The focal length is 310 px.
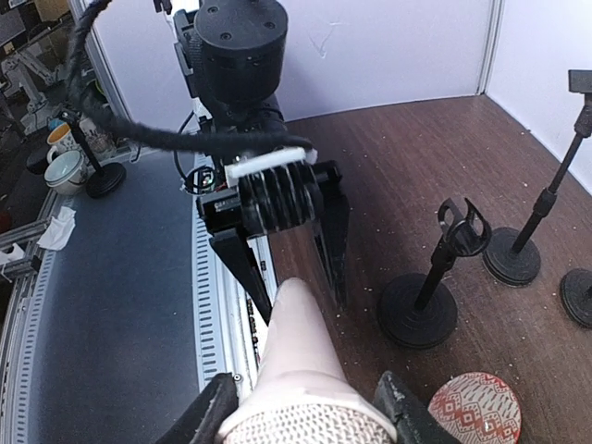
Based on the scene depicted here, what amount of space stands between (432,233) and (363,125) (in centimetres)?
32.7

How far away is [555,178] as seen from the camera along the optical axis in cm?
30.4

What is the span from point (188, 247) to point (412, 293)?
1.186 feet

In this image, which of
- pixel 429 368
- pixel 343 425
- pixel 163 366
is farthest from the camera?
pixel 163 366

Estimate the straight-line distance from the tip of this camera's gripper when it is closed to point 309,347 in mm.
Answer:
24

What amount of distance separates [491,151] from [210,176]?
2.021 ft

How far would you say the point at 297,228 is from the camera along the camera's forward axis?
20.29 inches

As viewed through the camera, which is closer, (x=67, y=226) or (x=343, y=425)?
(x=343, y=425)

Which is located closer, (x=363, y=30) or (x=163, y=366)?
(x=163, y=366)

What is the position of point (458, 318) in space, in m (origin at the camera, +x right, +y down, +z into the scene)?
(0.218, 0.136, 0.383)

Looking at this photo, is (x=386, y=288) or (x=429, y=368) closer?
(x=429, y=368)

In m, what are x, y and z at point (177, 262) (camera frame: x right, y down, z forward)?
(-0.204, 0.070, 0.489)

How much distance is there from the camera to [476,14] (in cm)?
64.1

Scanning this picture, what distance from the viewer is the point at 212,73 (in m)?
0.177

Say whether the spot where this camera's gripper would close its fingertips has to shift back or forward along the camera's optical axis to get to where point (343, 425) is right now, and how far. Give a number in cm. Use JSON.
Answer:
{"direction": "back", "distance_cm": 2.9}

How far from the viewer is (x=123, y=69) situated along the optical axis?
58.5 centimetres

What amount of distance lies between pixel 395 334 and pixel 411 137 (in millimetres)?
450

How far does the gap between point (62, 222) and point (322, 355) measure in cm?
72.7

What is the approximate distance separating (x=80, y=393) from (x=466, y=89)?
118.0cm

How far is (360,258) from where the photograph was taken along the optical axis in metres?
0.465

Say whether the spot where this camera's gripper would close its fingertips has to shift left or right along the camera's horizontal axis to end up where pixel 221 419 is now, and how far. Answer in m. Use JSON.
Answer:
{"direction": "left", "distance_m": 0.024}

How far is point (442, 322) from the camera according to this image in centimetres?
36.8

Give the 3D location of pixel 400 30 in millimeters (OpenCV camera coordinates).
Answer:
(251, -474, 663)

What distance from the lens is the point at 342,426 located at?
0.063m

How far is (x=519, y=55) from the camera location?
2.040 feet

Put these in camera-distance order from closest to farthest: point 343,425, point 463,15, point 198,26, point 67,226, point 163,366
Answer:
1. point 343,425
2. point 198,26
3. point 163,366
4. point 67,226
5. point 463,15

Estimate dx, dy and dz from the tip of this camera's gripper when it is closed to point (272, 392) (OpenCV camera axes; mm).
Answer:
(-9, -8, -17)
